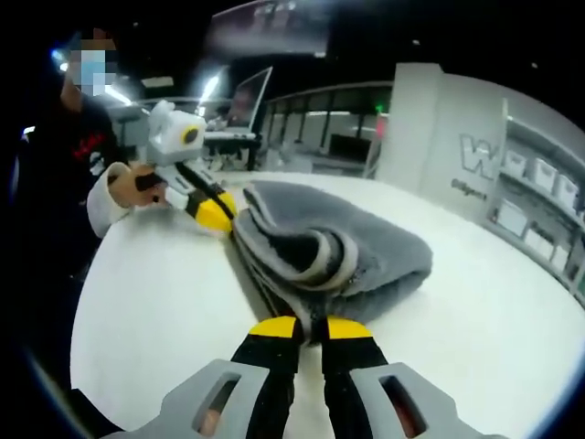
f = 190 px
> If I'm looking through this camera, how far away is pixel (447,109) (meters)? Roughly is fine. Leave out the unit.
1.72
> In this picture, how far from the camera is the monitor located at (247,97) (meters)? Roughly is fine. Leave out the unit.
0.57
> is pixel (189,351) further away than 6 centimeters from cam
Yes.
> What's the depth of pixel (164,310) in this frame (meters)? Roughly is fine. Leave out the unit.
0.11
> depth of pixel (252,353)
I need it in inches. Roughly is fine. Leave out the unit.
3
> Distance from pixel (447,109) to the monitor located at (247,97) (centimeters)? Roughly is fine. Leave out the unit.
268
